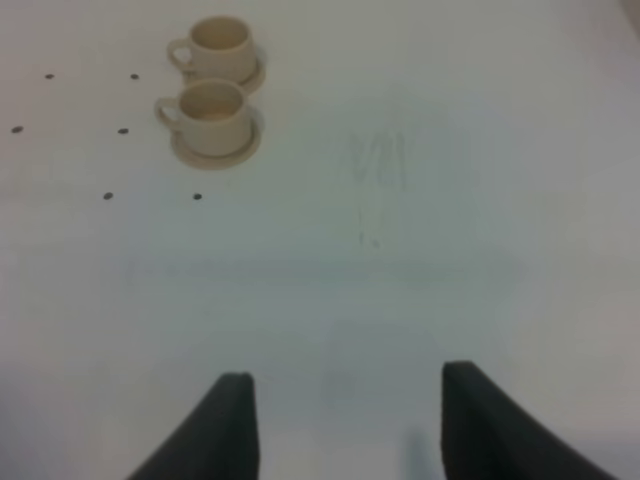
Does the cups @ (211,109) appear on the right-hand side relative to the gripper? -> no
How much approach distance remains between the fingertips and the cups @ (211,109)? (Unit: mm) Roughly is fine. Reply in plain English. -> 437mm or so.
